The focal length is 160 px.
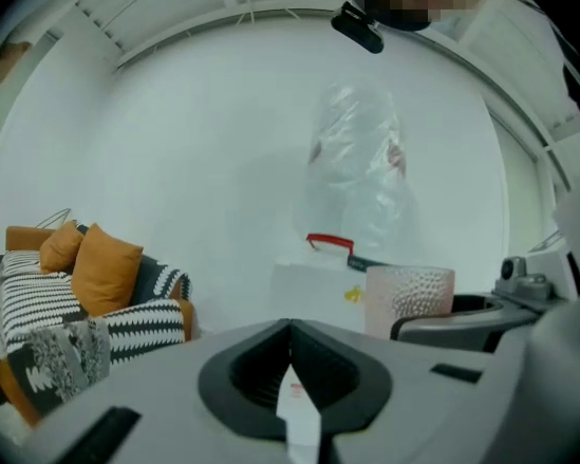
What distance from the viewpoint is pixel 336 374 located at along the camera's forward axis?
0.056 metres

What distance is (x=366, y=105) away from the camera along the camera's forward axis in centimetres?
28.8

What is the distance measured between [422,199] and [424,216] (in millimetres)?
67

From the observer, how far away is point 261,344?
0.231ft

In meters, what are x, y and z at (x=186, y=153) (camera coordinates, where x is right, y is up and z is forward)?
(-0.474, 0.365, 0.625)

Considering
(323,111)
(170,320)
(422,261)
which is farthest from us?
(422,261)

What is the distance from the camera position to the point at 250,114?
61.8 centimetres

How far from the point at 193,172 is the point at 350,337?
763 mm

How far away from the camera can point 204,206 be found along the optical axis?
1.920 feet

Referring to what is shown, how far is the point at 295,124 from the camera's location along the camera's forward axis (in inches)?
23.24

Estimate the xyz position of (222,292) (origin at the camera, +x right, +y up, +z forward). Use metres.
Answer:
(-0.250, -0.220, 0.537)

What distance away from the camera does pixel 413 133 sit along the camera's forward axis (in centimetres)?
54.1

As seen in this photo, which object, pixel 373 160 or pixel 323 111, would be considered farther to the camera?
pixel 323 111

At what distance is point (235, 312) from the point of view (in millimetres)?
522

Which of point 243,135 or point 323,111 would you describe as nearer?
point 323,111

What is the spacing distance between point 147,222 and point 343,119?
863mm

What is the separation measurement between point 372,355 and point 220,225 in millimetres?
602

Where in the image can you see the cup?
(410, 298)
